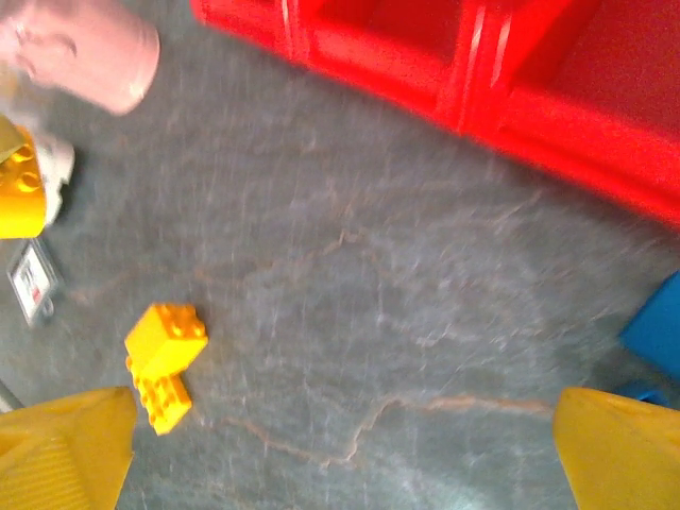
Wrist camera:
<question>A point one quarter of the way from the blue lego near (650, 335) toward the yellow brick near (166, 340) lies on which side of the blue lego near (650, 335), right or left?</question>
<answer>Left.</answer>
<question>From the camera's view, does putting your hand on the left side of the yellow brick near (166, 340) and pushing move the yellow brick near (166, 340) toward the blue lego near (650, 335)?</question>
<answer>Yes.</answer>
<question>Suppose a radar at the camera lens pinged once. Would the echo off the yellow brick near (166, 340) arrive after the echo off the blue lego near (650, 335)?</question>
<answer>Yes.</answer>
<question>If you ran a tape measure from the lens to each object, which of the yellow brick near (166, 340) or the blue lego near (650, 335) would give the larger reading?</question>
<answer>The yellow brick.</answer>
